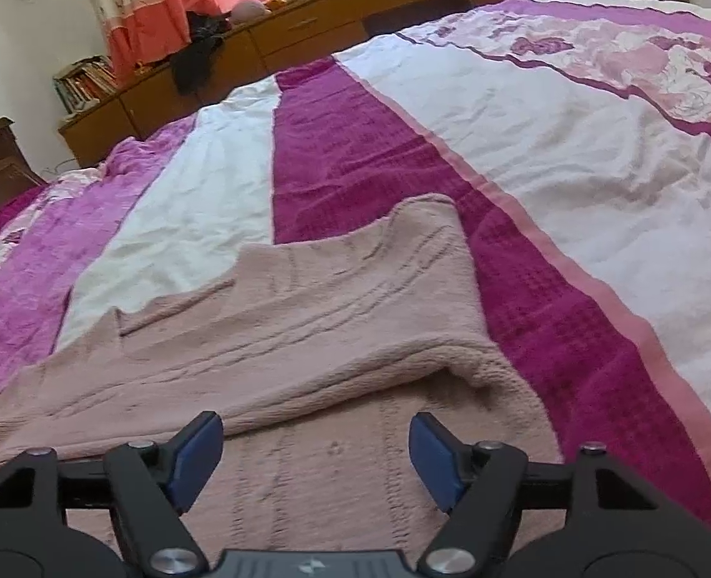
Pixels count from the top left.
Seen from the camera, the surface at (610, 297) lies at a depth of 20.4 centimeters.
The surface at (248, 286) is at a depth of 37.0 centimeters.
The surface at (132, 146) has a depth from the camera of 128.8 centimeters.
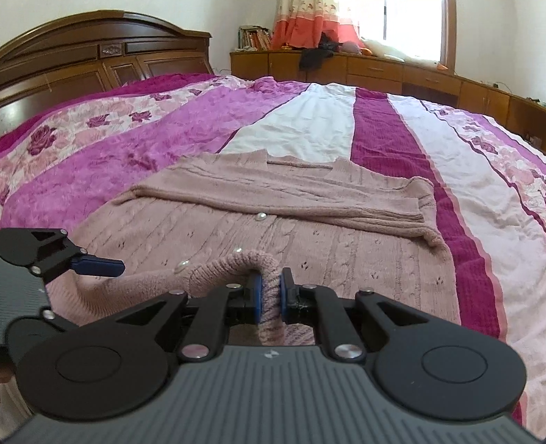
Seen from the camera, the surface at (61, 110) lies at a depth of 59.7 centimeters.
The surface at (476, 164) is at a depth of 48.3 centimeters.
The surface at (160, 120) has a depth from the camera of 75.9 centimeters.
